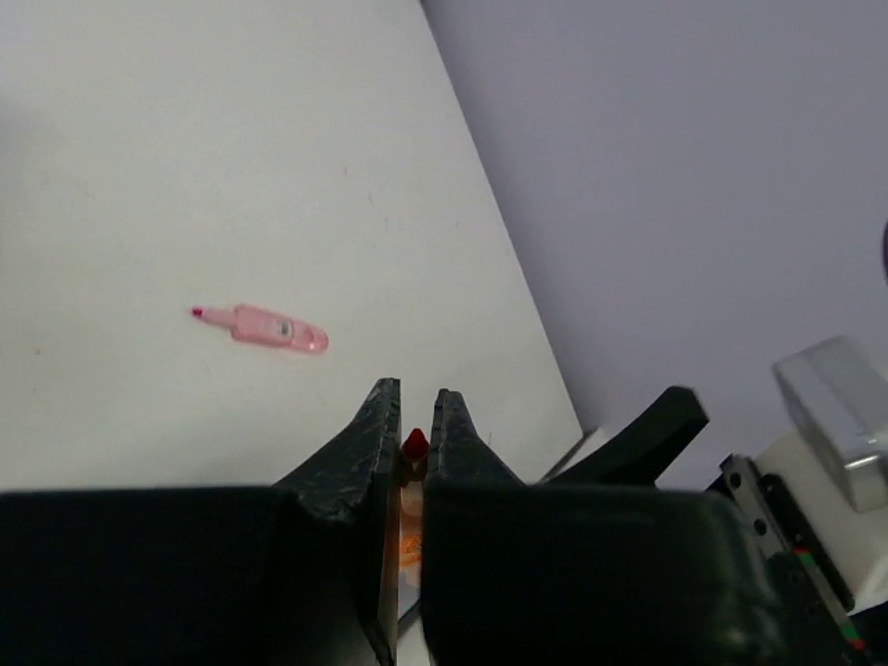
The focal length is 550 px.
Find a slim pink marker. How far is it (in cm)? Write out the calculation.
Position in the image: (265, 329)
Endpoints: (191, 312), (327, 340)
Apparent size = sqrt((327 - 191)**2 + (340 - 312)**2) = 139 px
Actual size ~ 11.2 cm
Distance = focal length * actual size / apparent size = 550 * 11.2 / 139 = 44.3 cm
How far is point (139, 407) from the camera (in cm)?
34.0
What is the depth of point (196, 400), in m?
0.369
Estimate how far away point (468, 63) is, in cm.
81.0
